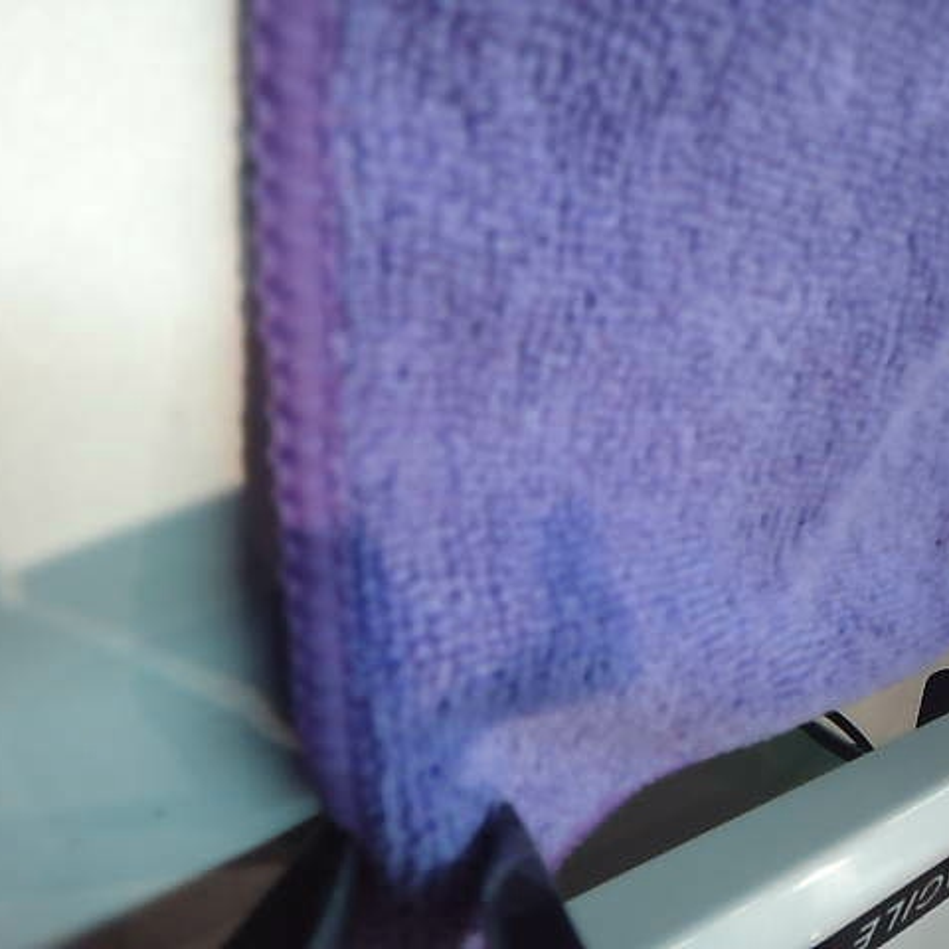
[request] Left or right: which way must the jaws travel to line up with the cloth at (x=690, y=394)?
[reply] Right.
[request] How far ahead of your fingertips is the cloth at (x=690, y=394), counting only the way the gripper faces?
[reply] 26 millimeters.
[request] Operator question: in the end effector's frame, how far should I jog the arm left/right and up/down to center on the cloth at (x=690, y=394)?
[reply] 29 millimeters to the right and 39 millimeters up.
